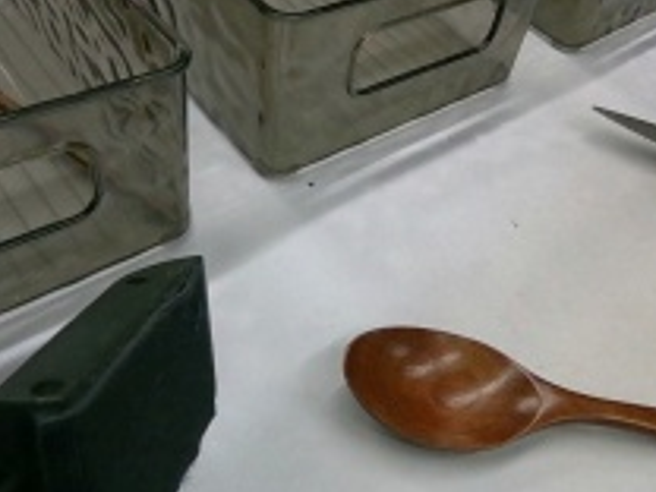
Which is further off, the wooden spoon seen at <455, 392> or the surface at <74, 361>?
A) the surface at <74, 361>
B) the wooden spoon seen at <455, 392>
B
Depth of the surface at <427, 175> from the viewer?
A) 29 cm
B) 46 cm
A
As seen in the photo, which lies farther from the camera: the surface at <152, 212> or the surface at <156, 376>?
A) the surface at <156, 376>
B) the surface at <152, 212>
B
